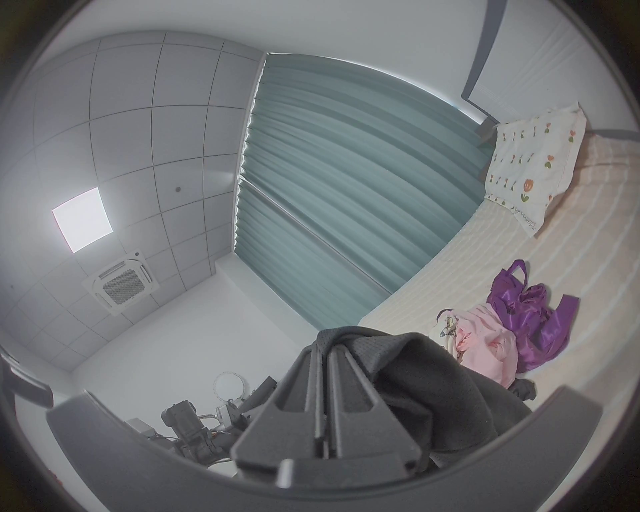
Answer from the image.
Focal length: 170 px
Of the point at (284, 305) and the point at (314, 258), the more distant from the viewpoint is the point at (284, 305).
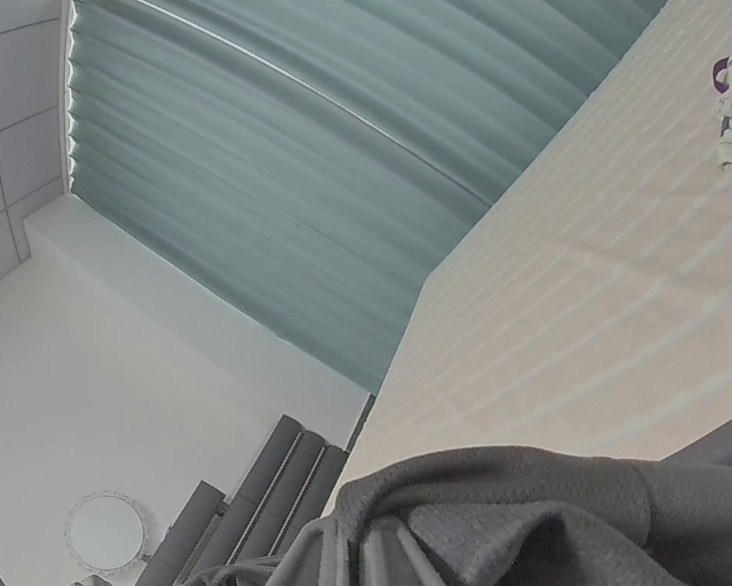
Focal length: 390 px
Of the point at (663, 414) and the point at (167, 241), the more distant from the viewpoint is the point at (167, 241).
